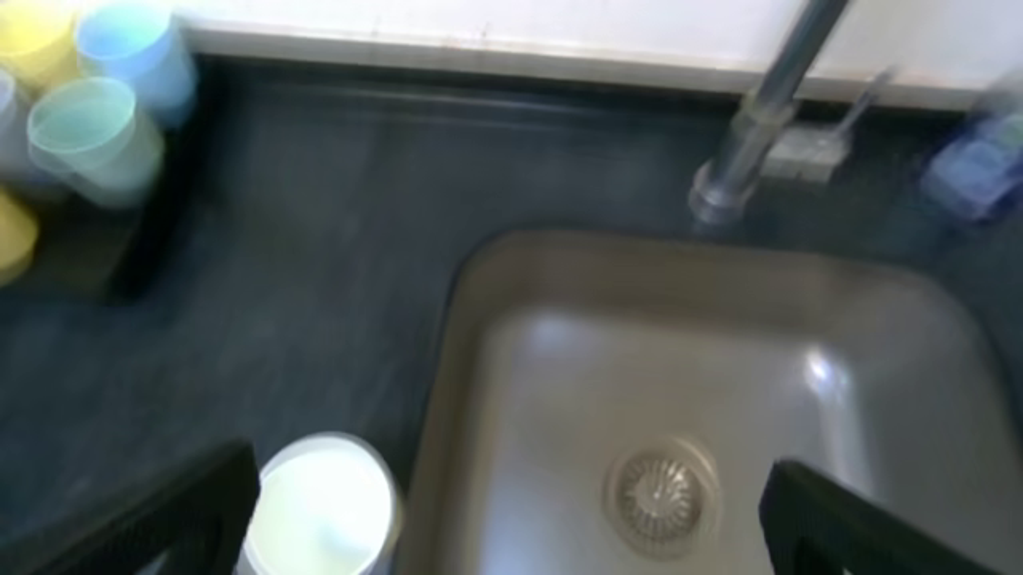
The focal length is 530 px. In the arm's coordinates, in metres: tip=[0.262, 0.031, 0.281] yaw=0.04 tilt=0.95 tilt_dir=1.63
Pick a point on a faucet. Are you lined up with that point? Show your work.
Faucet: at (726, 176)
Going straight down, the gripper lands at: (520, 530)
Gap right in the image: about 0.164 m
Gap up in the image: about 0.264 m
Image right, in the arm's axes = (cos(yaw), sin(yaw)) = (cos(0.04), sin(0.04)) = (0.999, 0.040)
Image up, in the arm's axes = (-sin(yaw), cos(yaw)) = (-0.040, 0.999)
Move = gap right * image right + gap up * image up = 0.164 * (0.999, 0.040) + 0.264 * (-0.040, 0.999) = (0.153, 0.270) m
Target = tip + move = (0.262, 0.031) + (0.153, 0.270) = (0.415, 0.301) m
Distance to move = sqrt(0.153^2 + 0.270^2) = 0.310 m
Lined up (within 0.02 m)? 0.310 >= 0.02, so no
